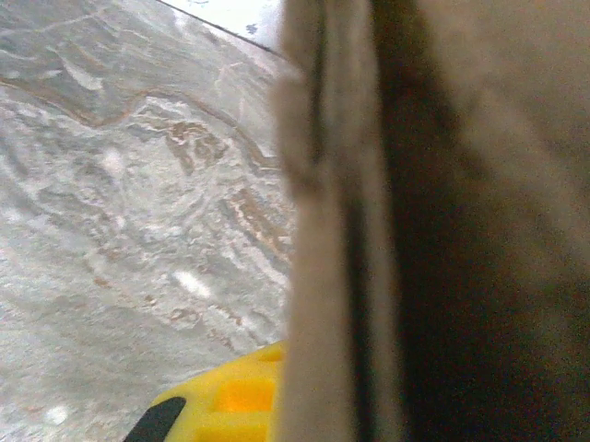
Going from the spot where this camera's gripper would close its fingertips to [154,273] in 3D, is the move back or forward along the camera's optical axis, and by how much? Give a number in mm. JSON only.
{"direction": "forward", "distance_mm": 177}

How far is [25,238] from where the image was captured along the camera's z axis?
9.08 inches

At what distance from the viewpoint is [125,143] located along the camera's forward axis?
28.1 cm

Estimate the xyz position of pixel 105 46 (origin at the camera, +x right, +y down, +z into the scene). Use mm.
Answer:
(-157, -142, 289)

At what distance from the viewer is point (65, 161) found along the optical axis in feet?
0.834

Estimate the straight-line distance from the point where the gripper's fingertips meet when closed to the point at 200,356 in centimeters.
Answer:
20.8

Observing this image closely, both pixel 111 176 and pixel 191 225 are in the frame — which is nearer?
pixel 111 176

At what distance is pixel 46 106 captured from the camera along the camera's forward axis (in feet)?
0.838

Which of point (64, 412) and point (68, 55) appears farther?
point (68, 55)

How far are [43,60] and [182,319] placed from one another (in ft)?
0.710

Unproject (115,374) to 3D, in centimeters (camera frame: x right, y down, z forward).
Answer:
(-12.3, 10.3, 24.0)

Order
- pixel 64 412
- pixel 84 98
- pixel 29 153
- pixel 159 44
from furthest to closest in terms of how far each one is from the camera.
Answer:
pixel 159 44, pixel 84 98, pixel 29 153, pixel 64 412

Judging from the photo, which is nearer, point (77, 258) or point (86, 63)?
point (77, 258)

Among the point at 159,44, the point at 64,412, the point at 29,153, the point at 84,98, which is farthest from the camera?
the point at 159,44

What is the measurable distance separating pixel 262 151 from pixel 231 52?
10.7 cm

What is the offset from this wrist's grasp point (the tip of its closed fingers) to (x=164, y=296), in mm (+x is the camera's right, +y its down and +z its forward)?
(-102, 21, 176)

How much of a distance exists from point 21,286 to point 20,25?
0.617ft

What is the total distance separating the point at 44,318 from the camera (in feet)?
0.742

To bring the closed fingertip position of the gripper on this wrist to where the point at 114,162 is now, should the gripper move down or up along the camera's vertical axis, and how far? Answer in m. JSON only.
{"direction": "up", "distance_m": 0.080}

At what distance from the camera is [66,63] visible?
27.0cm

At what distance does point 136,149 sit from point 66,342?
0.480 feet

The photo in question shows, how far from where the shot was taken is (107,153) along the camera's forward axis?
0.271 m

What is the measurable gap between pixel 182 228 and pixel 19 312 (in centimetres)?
11.6

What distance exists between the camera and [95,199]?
0.259m

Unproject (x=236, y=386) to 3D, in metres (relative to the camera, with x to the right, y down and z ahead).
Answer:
(-0.012, 0.032, 0.070)

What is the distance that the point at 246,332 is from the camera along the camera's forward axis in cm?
29.9

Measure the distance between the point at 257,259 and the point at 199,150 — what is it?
108 millimetres
